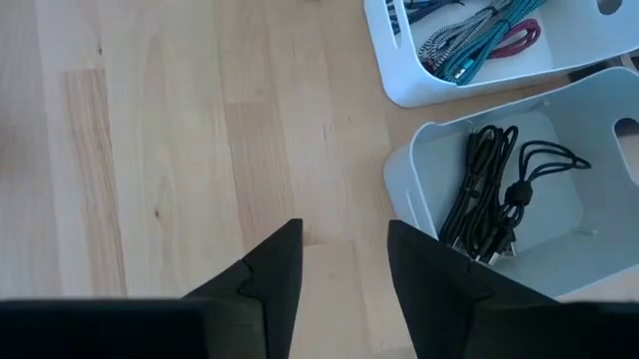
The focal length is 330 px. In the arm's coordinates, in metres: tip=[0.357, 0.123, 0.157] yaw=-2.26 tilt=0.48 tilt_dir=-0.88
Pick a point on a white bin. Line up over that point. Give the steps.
White bin: at (577, 233)
Going straight down, the gripper lands at: (309, 223)
Error right in the image ~ 0.244 m
Error up in the image ~ -0.008 m
Image right, in the arm's axes = (cos(yaw), sin(yaw)) = (cos(-2.26), sin(-2.26)) = (-0.636, -0.772)
Image up, in the arm's axes = (-sin(yaw), cos(yaw)) = (0.772, -0.636)
Move = error right * image right + error up * image up = 0.244 * (-0.636, -0.772) + (-0.008) * (0.772, -0.636) = (-0.161, -0.183) m
Target = tip + move = (0.357, 0.123) + (-0.161, -0.183) = (0.196, -0.060) m
Distance to move = sqrt((-0.161)**2 + (-0.183)**2) = 0.244 m
Lined up before the move (within 0.02 m)? 0.244 >= 0.02, so no
